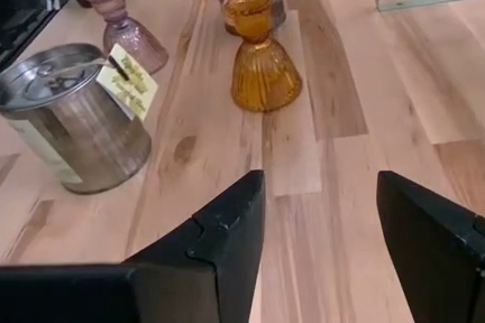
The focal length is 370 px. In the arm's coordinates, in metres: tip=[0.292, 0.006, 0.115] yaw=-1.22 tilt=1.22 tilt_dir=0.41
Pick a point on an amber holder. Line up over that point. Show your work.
Amber holder: pixel (262, 61)
Going straight down, the gripper lands: below the picture
Gap right in the picture ≈ -0.052 m
Gap up in the picture ≈ 0.207 m
Picture right, in the arm's axes = (cos(yaw), sin(yaw)) = (cos(-1.22), sin(-1.22)) = (0.344, -0.939)
Picture up, in the arm's axes = (-sin(yaw), cos(yaw)) = (0.939, 0.344)
Move = gap right * picture right + gap up * picture up = -0.052 * (0.344, -0.939) + 0.207 * (0.939, 0.344) = (0.176, 0.120) m
New position = tip + move = (0.292, 0.006) + (0.176, 0.120) = (0.468, 0.126) m
Length of the move = sqrt(0.176^2 + 0.120^2) = 0.213 m
Lined up before the move (within 0.02 m)? 0.213 >= 0.02, so no
